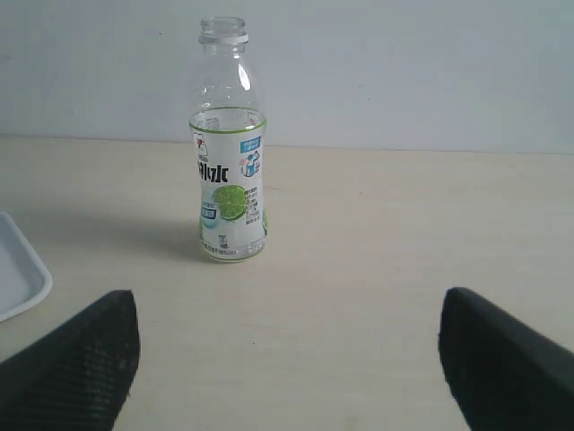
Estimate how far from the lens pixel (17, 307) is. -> About 0.384 metres
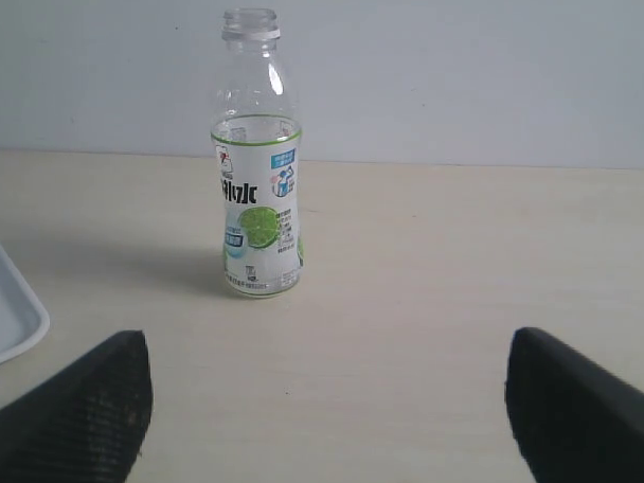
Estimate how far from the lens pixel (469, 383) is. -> About 0.369 metres
